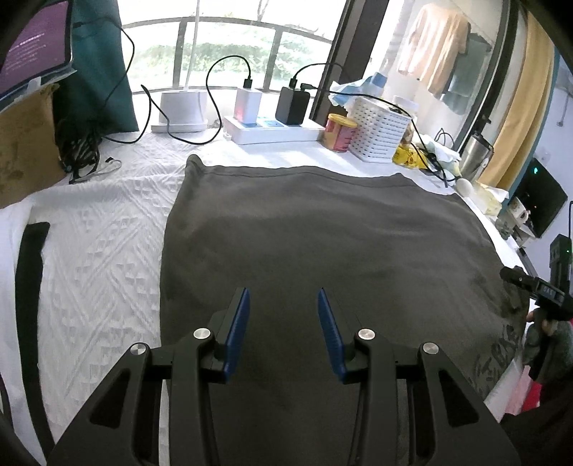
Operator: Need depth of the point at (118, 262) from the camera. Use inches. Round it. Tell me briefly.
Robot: The point at (118, 262) sits about 5 inches away.
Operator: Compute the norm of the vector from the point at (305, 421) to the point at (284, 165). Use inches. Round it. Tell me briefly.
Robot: 11 inches or so.
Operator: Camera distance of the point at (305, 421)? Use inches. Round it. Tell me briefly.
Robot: It's 4 inches away.
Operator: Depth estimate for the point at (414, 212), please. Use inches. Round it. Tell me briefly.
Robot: 11 inches, roughly.
